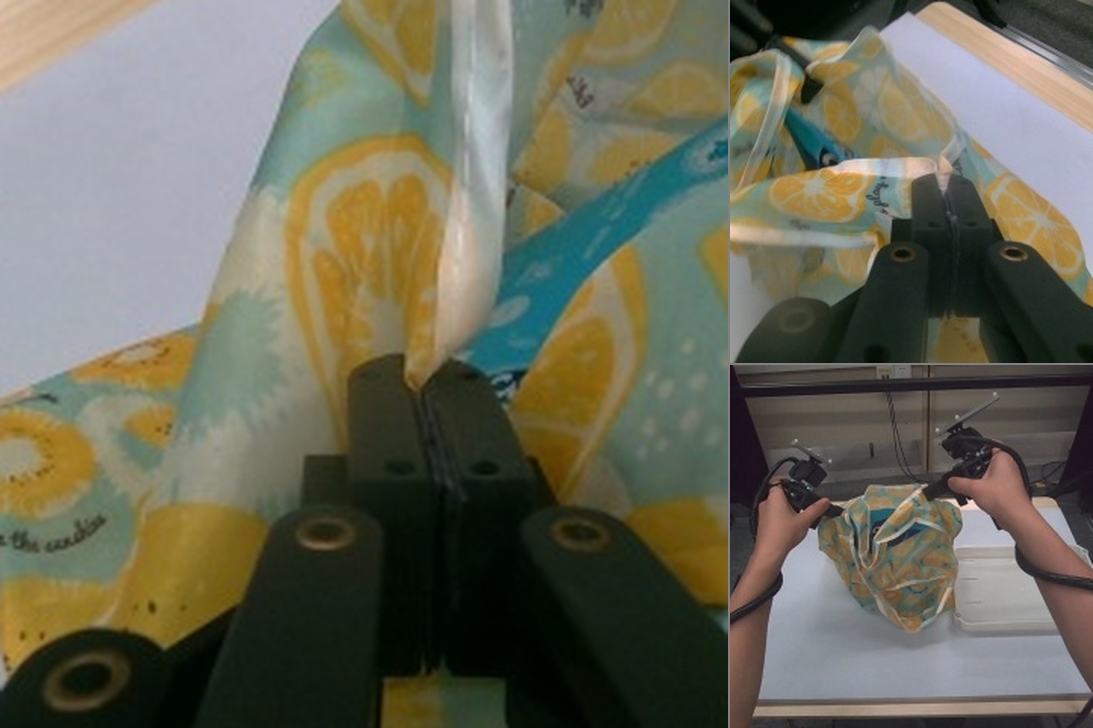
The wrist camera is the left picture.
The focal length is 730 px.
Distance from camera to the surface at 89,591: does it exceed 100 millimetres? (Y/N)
Y

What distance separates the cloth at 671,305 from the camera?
9.3 centimetres

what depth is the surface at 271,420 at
10.3 centimetres

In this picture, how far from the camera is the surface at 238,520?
9.6 centimetres

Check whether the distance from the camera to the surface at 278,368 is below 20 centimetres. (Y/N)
Y

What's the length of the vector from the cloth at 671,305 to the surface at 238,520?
6.2 centimetres

